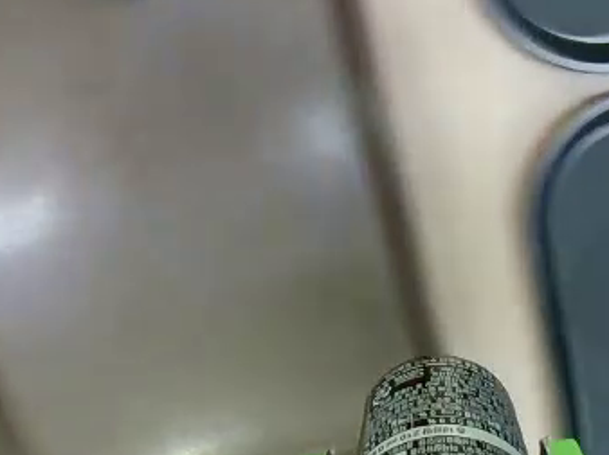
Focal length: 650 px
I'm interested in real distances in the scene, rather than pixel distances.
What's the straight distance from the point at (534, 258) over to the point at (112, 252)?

211 mm

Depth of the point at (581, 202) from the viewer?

285 mm

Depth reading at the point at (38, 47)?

309 mm

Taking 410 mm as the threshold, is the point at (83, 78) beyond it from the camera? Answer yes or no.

No

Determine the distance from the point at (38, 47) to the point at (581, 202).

279 mm

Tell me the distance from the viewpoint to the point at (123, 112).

310 mm

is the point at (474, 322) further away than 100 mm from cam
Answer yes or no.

Yes

